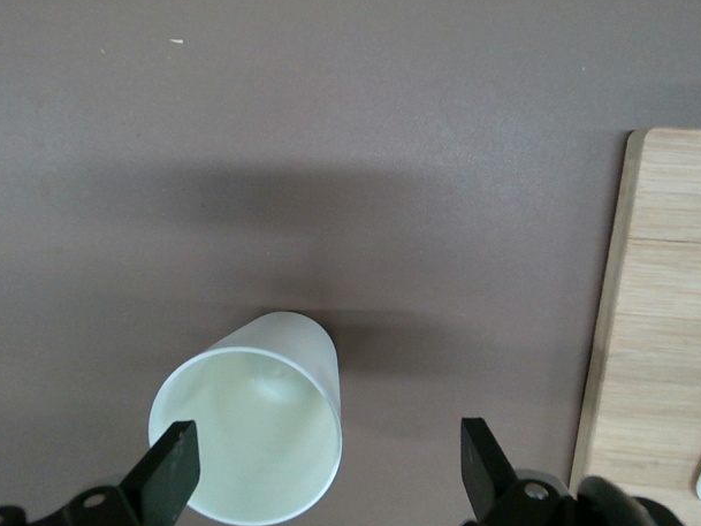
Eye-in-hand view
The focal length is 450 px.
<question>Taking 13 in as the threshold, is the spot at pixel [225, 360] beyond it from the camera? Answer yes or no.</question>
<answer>No</answer>
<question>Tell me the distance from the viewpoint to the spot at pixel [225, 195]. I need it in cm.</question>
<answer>Approximately 23.5 cm</answer>
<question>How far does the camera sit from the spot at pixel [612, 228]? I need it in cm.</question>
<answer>Approximately 22.3 cm</answer>
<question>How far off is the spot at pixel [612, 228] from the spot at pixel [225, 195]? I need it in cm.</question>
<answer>Approximately 20.1 cm</answer>
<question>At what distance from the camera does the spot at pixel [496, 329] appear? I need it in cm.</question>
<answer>Approximately 23.7 cm</answer>
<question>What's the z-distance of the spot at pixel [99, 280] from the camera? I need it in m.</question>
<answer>Approximately 0.249 m</answer>
